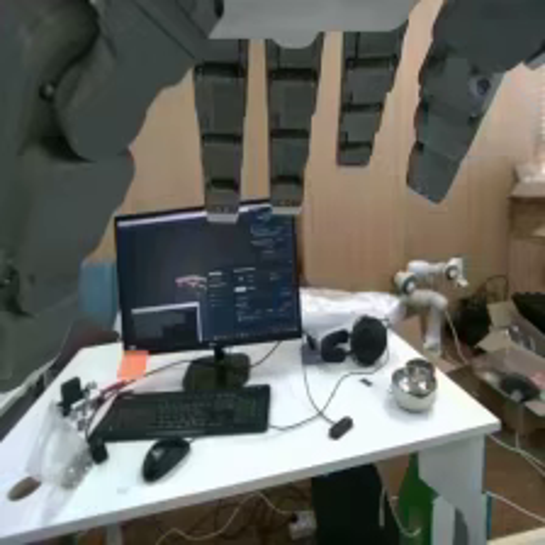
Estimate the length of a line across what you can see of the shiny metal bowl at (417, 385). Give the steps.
Actual span ≈ 11.4 cm
Edges: (390, 385), (436, 385)
Span in the image = 436 - 390 = 46 px
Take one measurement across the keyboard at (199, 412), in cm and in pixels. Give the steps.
Actual span ≈ 43.8 cm
Edges: (102, 420), (269, 408)
Span in the image = √((269 - 102)² + (420 - 408)²) = 167 px
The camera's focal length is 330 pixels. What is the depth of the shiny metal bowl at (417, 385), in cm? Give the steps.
Depth = focal length · actual span / span in the image = 330 · 11.4 / 46 = 81.8 cm
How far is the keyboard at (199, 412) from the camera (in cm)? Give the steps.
Depth = focal length · actual span / span in the image = 330 · 43.8 / 167 = 86.6 cm
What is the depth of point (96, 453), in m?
0.74
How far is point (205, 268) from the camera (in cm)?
99.6
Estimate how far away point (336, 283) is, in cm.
267.4
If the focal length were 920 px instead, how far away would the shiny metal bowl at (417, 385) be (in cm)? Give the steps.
Depth = focal length · actual span / span in the image = 920 · 11.4 / 46 = 228.0 cm
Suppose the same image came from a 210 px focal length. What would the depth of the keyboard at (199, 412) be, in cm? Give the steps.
Depth = focal length · actual span / span in the image = 210 · 43.8 / 167 = 55.1 cm
